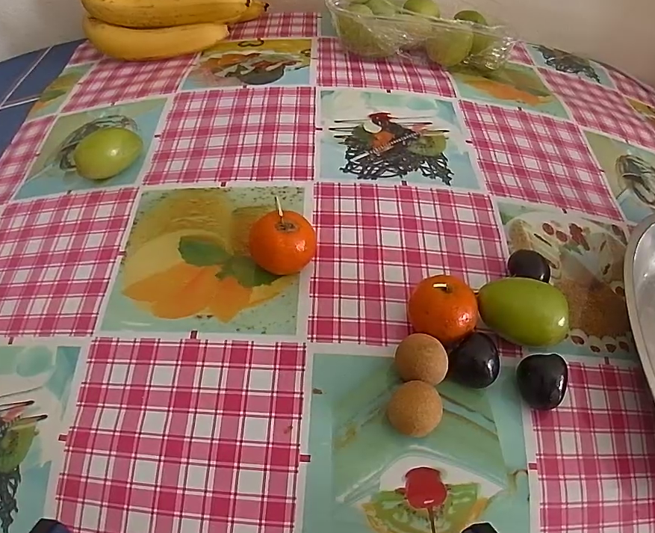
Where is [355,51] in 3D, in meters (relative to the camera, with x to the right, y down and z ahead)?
(0.032, -0.210, 0.411)

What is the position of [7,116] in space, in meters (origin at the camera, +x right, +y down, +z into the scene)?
(-0.328, -0.190, 0.394)

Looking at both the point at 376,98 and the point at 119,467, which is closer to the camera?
the point at 119,467

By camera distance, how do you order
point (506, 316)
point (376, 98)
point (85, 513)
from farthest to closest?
point (376, 98)
point (506, 316)
point (85, 513)

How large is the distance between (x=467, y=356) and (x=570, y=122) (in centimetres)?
30.0

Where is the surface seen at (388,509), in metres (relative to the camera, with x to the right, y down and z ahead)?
(0.030, 0.106, 0.183)

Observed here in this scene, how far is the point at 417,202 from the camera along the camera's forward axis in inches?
11.74

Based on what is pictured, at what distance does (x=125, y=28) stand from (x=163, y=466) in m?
0.449

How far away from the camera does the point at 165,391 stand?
8.45 inches

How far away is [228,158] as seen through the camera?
1.060ft

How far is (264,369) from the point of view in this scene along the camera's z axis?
22.4 centimetres

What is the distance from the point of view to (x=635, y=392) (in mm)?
226

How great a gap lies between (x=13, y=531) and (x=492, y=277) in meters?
0.306

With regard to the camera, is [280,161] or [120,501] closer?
[120,501]

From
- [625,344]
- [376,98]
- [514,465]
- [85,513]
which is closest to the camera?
[85,513]

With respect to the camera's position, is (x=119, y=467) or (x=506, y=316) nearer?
(x=119, y=467)

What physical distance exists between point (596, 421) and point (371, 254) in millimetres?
162

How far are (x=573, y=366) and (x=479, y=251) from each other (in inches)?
3.53

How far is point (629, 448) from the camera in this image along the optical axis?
0.205 meters

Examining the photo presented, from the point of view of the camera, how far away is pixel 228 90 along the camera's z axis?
1.236 feet

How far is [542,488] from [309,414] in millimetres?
124

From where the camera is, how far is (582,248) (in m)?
0.287

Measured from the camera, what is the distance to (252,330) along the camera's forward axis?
9.35 inches
